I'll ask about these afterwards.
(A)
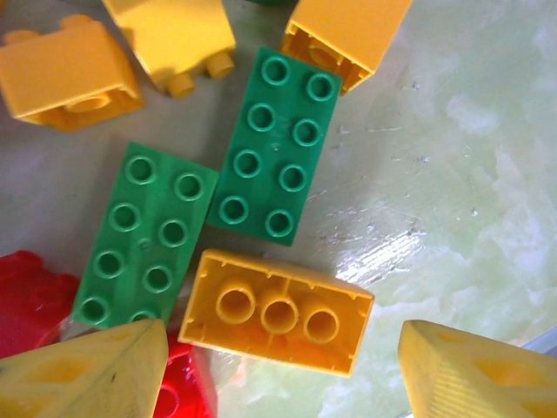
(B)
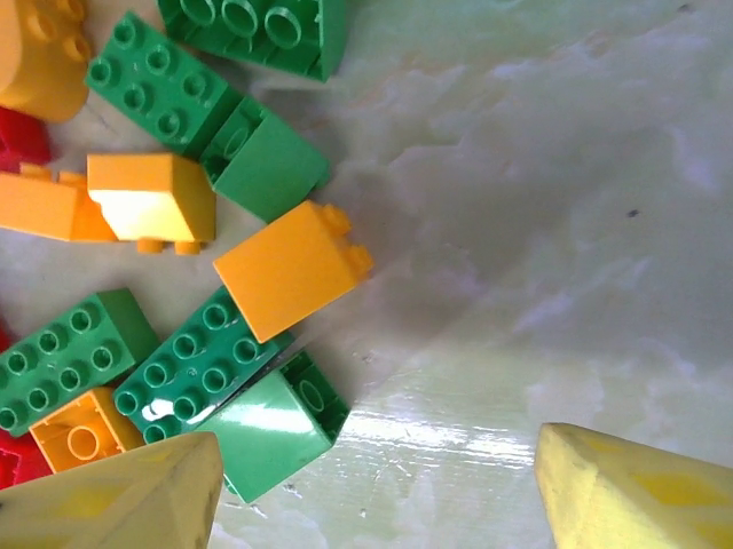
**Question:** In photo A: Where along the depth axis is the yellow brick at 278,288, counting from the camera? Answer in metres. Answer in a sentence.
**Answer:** The camera is separated from the yellow brick at 278,288 by 0.123 m.

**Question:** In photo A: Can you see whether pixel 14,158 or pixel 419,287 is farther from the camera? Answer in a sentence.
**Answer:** Measured from the camera, the farther of pixel 14,158 and pixel 419,287 is pixel 419,287.

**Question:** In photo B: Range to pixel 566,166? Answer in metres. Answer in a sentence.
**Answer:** The distance from the camera to pixel 566,166 comes out to 0.160 m.

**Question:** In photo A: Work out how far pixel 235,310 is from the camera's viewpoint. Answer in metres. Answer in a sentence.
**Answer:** In camera coordinates, pixel 235,310 has a depth of 0.122 m.

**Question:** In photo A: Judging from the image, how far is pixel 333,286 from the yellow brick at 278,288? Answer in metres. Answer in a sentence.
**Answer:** Taking depth into account, pixel 333,286 and the yellow brick at 278,288 are 0.020 m apart.

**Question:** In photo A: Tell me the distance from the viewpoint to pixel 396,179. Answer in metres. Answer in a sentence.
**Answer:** The distance from the camera to pixel 396,179 comes out to 0.147 m.

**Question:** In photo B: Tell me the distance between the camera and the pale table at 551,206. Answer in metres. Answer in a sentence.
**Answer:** The pale table at 551,206 is at a depth of 0.162 m.

